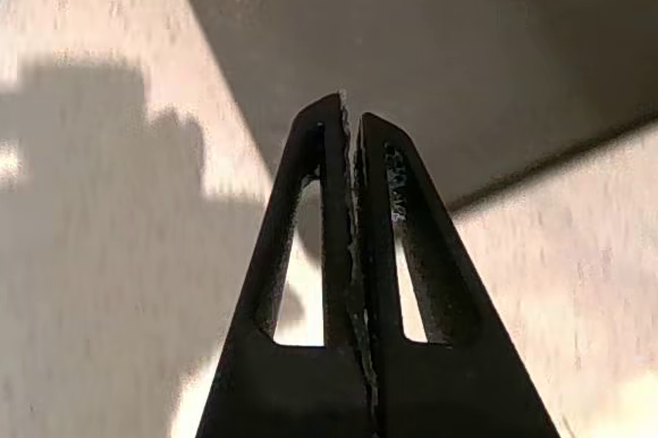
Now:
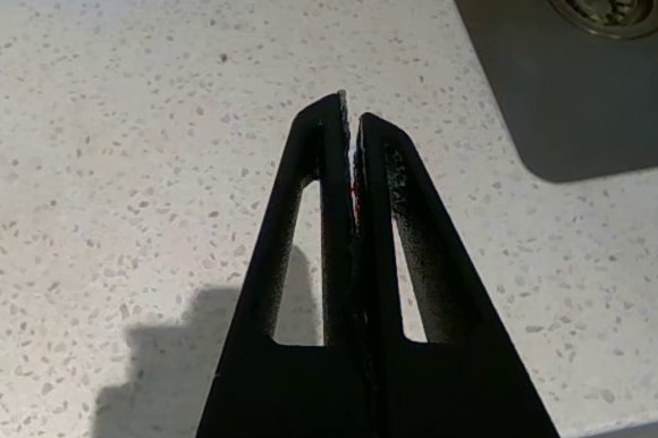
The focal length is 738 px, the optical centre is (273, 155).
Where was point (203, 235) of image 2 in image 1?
[2, 416]
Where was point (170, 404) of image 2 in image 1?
out of view
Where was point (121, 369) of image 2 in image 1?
out of view
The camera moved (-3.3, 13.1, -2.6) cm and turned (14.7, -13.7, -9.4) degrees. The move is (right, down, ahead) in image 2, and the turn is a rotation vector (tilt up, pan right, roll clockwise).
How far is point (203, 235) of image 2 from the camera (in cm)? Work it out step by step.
Match in image 1: (2, 416)
Lens distortion: small
Without the rotation = (2, 416) rotated by (-14.7, 13.7, 9.4) degrees = (112, 589)
Shift in y = 589 - 235 = 354 px
Pixels from centre = 589 - 155 = 434 px
Depth = (focal length · move down - pixels from centre · move ahead) / shift = (738 · 13.1 - 434 · (-2.6)) / 354 = (9667.8 - (-1128.4)) / 354 = 10796.2 / 354 = 30.5 cm
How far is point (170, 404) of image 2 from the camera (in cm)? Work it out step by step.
Match in image 1: out of view, so can't triangulate
Depth by eye ≈ 27.0 cm
